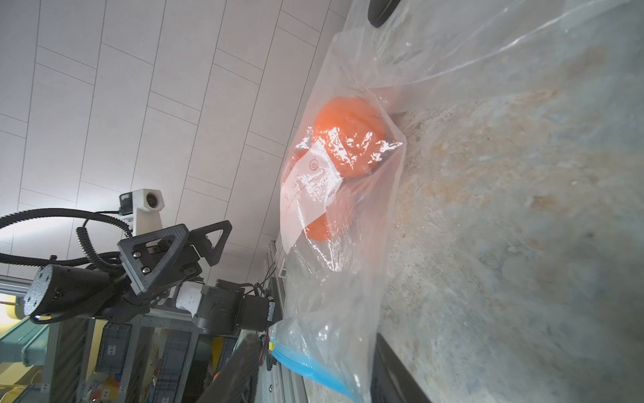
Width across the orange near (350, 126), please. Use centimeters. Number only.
6.2

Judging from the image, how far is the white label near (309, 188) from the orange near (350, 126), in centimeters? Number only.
7.2

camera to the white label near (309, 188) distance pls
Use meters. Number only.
0.247

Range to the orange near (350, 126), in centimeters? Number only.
21.9

